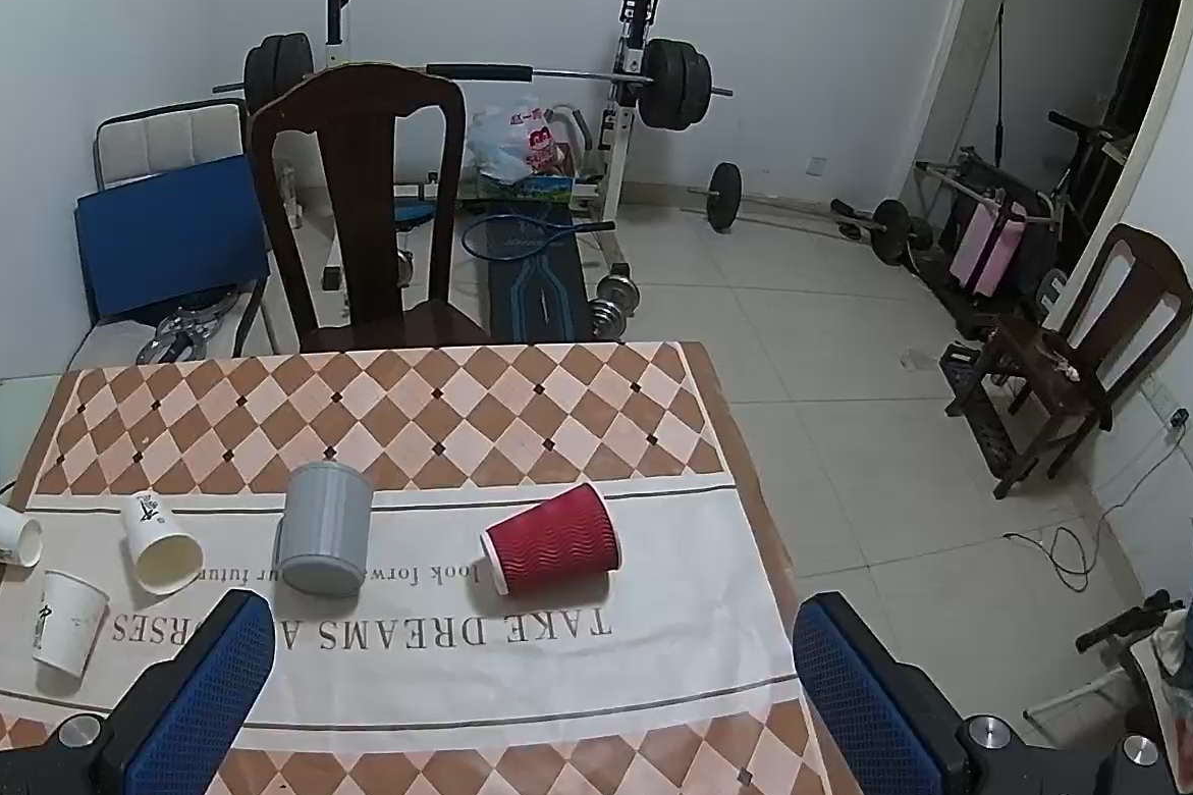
In reality, the red ribbed paper cup at (556,541) is 71 mm wide.
Tip to tip, the red ribbed paper cup at (556,541) measures about 109 mm.
